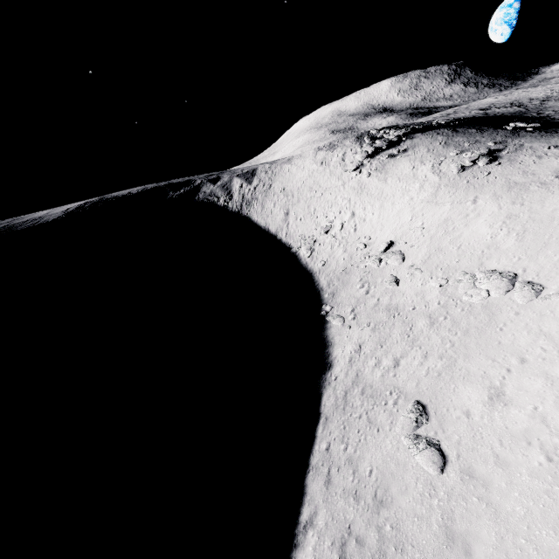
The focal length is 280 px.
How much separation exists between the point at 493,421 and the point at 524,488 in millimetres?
2560

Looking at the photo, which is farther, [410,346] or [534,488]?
[410,346]

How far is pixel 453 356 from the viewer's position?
1414 cm

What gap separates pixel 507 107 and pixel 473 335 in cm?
6505

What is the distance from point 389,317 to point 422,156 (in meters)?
23.9

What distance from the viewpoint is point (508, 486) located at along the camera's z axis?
8438 mm

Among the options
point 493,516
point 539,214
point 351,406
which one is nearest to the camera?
point 493,516

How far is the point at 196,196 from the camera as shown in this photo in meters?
48.4

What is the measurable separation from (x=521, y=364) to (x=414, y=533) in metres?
8.17

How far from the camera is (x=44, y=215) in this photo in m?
47.9

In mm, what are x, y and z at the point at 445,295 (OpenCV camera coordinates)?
(10983, 1072, 18547)

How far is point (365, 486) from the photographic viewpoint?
10375 millimetres

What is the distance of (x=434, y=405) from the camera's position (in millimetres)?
12281

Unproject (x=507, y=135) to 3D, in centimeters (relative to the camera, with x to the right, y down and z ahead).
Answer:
(2519, -1590, 3094)

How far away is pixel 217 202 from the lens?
153 ft

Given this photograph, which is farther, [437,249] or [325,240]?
[325,240]

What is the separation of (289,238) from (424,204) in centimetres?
1610

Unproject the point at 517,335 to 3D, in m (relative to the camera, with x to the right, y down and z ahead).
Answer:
(11.18, 2.65, 13.13)

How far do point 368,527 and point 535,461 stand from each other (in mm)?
5633

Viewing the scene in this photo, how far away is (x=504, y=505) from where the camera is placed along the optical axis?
8070 millimetres

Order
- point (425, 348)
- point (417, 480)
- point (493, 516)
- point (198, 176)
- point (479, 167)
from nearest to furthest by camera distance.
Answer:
1. point (493, 516)
2. point (417, 480)
3. point (425, 348)
4. point (479, 167)
5. point (198, 176)

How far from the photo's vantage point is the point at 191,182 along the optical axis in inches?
2074

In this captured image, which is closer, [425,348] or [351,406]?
[351,406]
